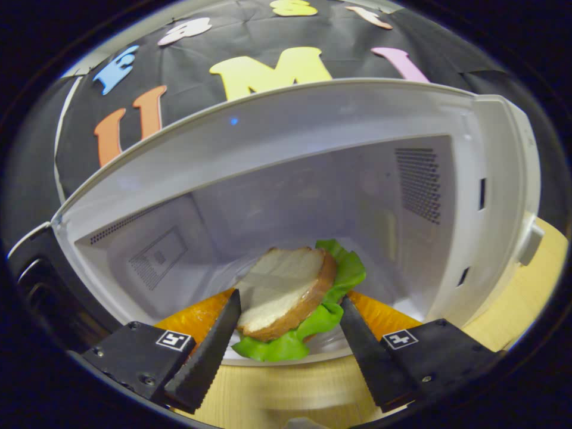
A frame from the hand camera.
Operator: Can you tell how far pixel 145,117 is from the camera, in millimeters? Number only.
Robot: 404
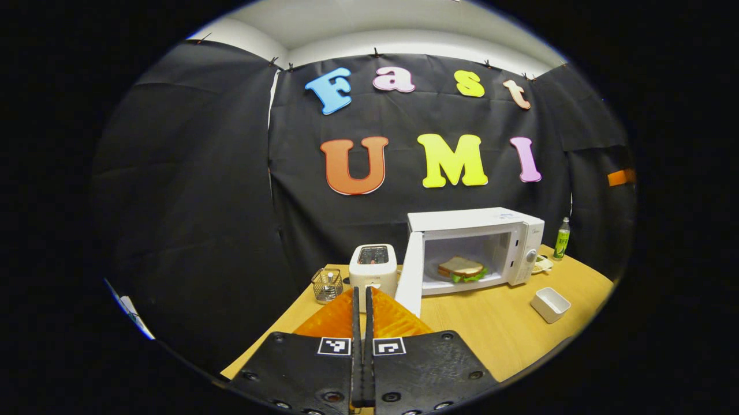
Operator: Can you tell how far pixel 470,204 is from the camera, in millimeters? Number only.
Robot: 755
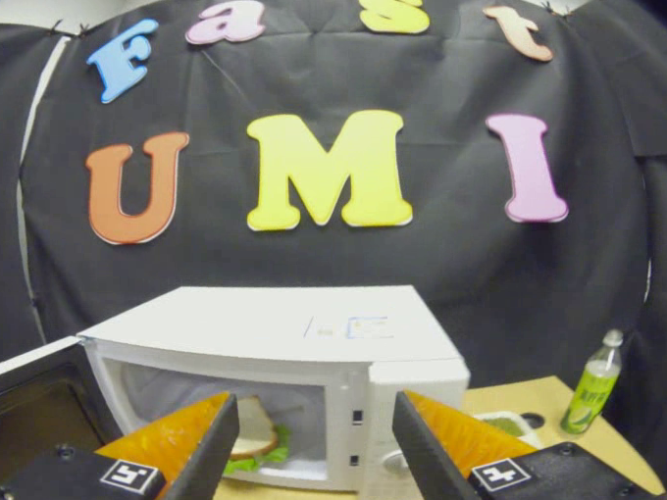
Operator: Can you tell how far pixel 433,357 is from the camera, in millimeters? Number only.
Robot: 244
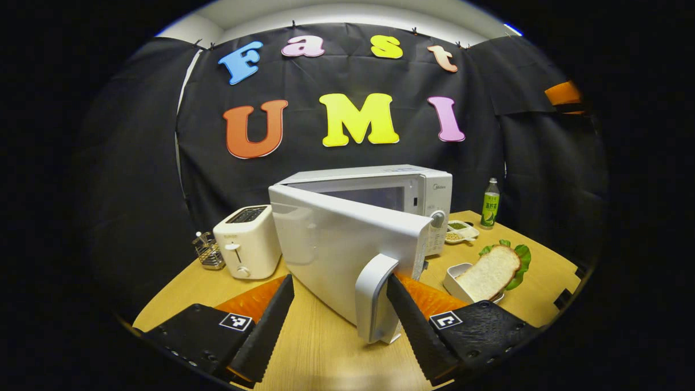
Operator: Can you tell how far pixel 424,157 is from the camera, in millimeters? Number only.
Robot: 762
